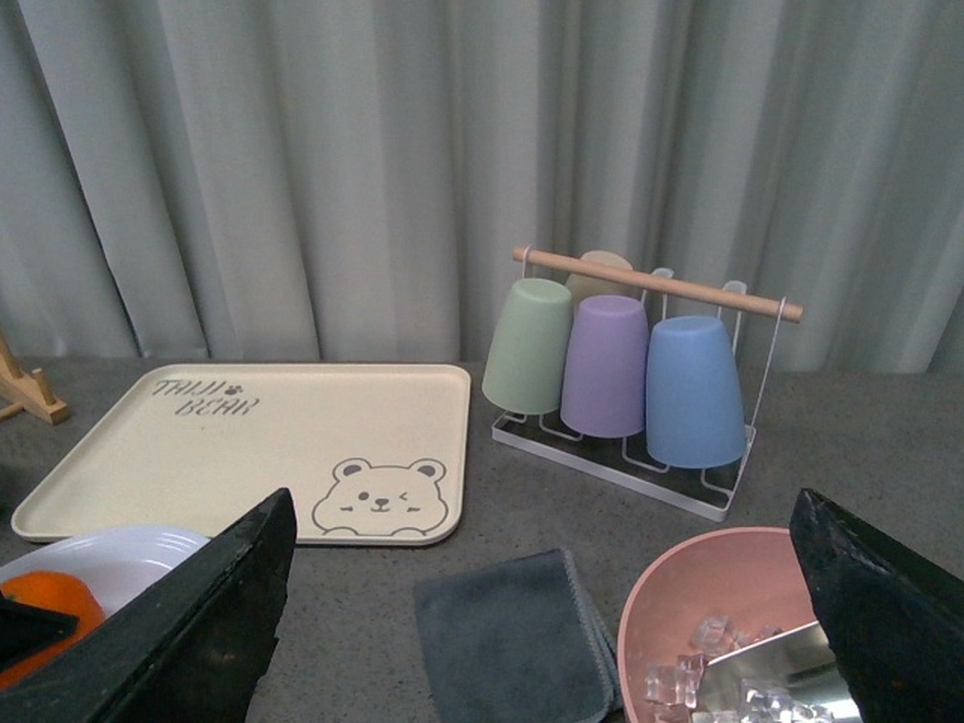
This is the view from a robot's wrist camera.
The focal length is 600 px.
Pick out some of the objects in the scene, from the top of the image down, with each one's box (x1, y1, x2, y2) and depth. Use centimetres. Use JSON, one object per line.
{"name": "cup drying rack", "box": [493, 247, 803, 523], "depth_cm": 52.5}
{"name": "green cup", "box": [482, 279, 572, 414], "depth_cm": 53.2}
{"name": "purple cup", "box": [560, 295, 649, 438], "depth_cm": 49.9}
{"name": "blue cup", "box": [646, 316, 747, 468], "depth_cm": 45.8}
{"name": "wooden stand", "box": [0, 331, 71, 425], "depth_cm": 63.4}
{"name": "cream bear tray", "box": [12, 365, 470, 545], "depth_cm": 59.1}
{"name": "white plate", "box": [0, 526, 208, 616], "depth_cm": 44.1}
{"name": "pink bowl", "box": [618, 527, 816, 723], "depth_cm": 37.6}
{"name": "dark gray cloth", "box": [414, 550, 622, 723], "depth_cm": 40.2}
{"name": "clear ice cube", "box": [690, 615, 735, 657], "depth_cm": 37.0}
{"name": "clear ice cube", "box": [676, 654, 706, 709], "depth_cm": 35.0}
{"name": "clear ice cube", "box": [645, 664, 685, 705], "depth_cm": 34.2}

